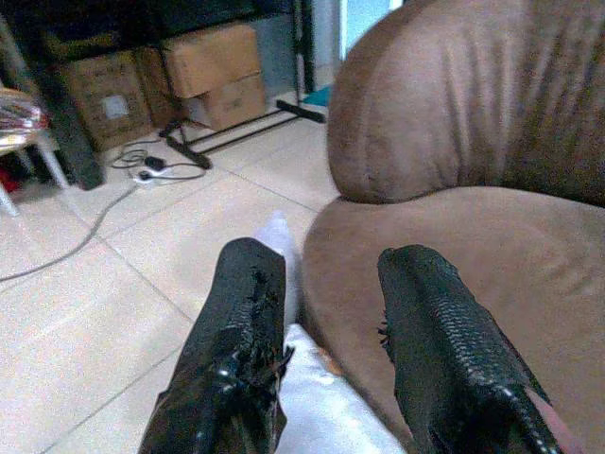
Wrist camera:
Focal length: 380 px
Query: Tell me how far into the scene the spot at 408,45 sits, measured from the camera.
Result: About 60.7 cm.
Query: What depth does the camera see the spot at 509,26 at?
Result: The camera is 63.2 cm from the spot at 509,26.
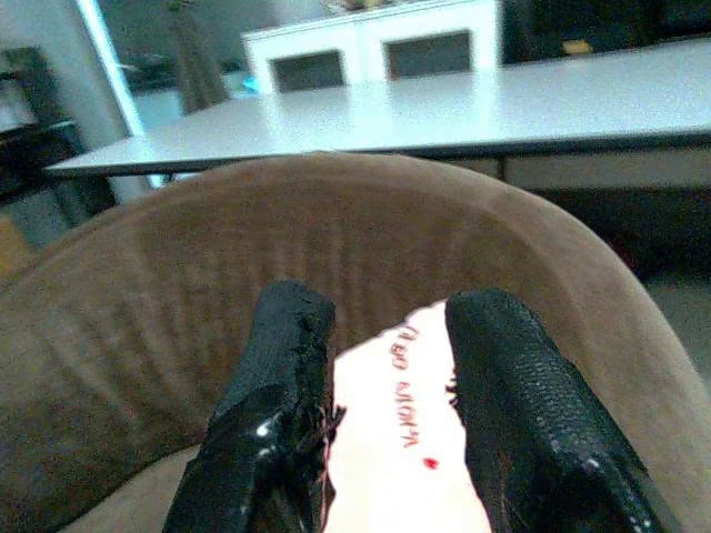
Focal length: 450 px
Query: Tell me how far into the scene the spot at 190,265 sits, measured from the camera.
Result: About 61.8 cm.
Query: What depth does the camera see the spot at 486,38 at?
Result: The camera is 115.3 cm from the spot at 486,38.
